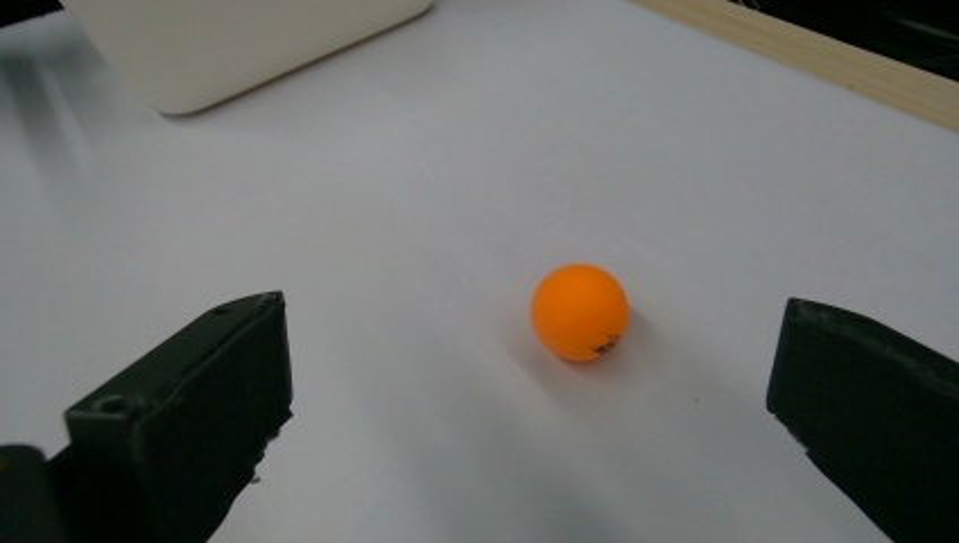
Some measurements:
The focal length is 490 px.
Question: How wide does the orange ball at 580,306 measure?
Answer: About 3.9 centimeters

